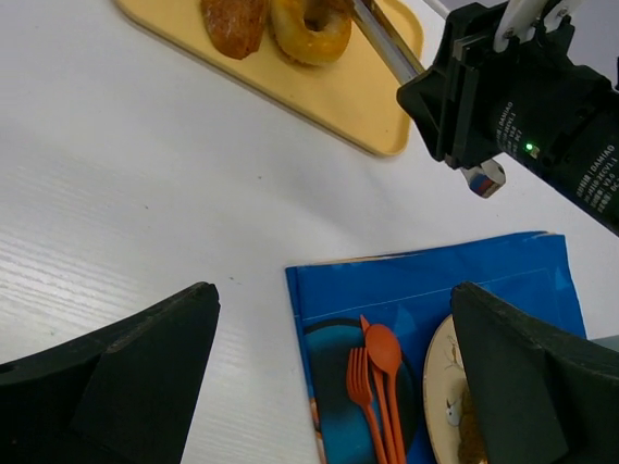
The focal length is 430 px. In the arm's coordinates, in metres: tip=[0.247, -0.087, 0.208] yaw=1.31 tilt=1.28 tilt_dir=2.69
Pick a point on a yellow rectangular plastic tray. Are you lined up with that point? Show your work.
Yellow rectangular plastic tray: pixel (349, 97)
Where the gripper would land, going straight down: (191, 343)
Offset right in the image ≈ 0.127 m
Offset up in the image ≈ 0.261 m
Image right, in the arm's axes = (cos(yaw), sin(yaw)) = (cos(1.31), sin(1.31)) = (0.258, 0.966)
Image up, in the arm's axes = (-sin(yaw), cos(yaw)) = (-0.966, 0.258)
Move = offset right × image right + offset up × image up = 0.127 × (0.258, 0.966) + 0.261 × (-0.966, 0.258) = (-0.219, 0.190) m
Goal = tip + move = (0.247, -0.087) + (-0.219, 0.190) = (0.028, 0.103) m
Distance to move = √((-0.219)² + 0.190²) = 0.290 m
Lined up (within 0.02 m)? 0.290 ≥ 0.02, so no
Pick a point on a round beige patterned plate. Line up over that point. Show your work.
Round beige patterned plate: pixel (443, 374)
Where the gripper would land, going straight down: (191, 343)
Offset right in the image ≈ 0.236 m
Offset up in the image ≈ -0.016 m
Image right, in the arm's axes = (cos(yaw), sin(yaw)) = (cos(1.31), sin(1.31)) = (0.258, 0.966)
Image up, in the arm's axes = (-sin(yaw), cos(yaw)) = (-0.966, 0.258)
Move = offset right × image right + offset up × image up = 0.236 × (0.258, 0.966) + (-0.016) × (-0.966, 0.258) = (0.076, 0.224) m
Goal = tip + move = (0.247, -0.087) + (0.076, 0.224) = (0.323, 0.137) m
Distance to move = √(0.076² + 0.224²) = 0.237 m
Lined up to begin with (within 0.02 m)? 0.237 ≥ 0.02, so no
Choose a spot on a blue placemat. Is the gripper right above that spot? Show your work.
Blue placemat: pixel (399, 290)
Where the gripper would land, going straight down: (191, 343)
Offset right in the image ≈ 0.188 m
Offset up in the image ≈ 0.062 m
Image right, in the arm's axes = (cos(yaw), sin(yaw)) = (cos(1.31), sin(1.31)) = (0.258, 0.966)
Image up, in the arm's axes = (-sin(yaw), cos(yaw)) = (-0.966, 0.258)
Move = offset right × image right + offset up × image up = 0.188 × (0.258, 0.966) + 0.062 × (-0.966, 0.258) = (-0.011, 0.198) m
Goal = tip + move = (0.247, -0.087) + (-0.011, 0.198) = (0.236, 0.111) m
Distance to move = √((-0.011)² + 0.198²) = 0.198 m
Lined up (within 0.02 m)? 0.198 ≥ 0.02, so no
